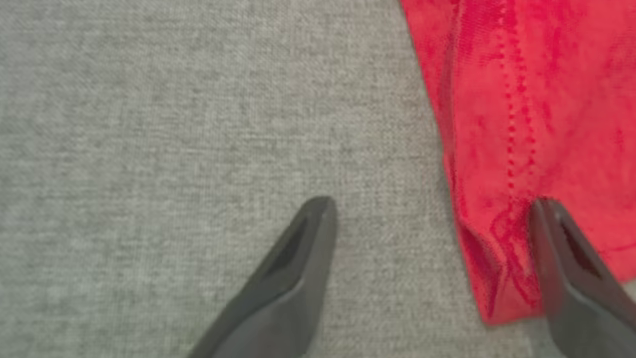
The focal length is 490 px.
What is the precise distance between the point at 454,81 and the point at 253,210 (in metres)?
0.05

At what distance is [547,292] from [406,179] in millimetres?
36

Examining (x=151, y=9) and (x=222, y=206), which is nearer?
(x=222, y=206)

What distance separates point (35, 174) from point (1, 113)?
1.7cm

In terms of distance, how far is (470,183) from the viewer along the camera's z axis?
0.09 metres

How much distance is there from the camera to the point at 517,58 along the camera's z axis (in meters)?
0.10

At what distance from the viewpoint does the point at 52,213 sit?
4.07 inches

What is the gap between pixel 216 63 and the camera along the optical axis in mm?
116

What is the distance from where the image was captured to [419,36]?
0.11 meters

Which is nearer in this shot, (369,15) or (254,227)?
(254,227)

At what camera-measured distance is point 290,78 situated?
0.11m

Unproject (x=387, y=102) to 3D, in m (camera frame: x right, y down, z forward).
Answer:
(0.016, -0.017, 0.109)

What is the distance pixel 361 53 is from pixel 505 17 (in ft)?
0.11

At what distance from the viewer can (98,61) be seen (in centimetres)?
11.8

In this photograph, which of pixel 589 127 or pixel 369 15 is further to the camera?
pixel 369 15

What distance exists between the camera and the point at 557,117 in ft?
0.30

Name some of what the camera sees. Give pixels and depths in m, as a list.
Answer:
- stitched red hem (498,272): 0.088 m

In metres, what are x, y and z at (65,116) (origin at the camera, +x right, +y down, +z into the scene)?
(-0.052, -0.013, 0.112)
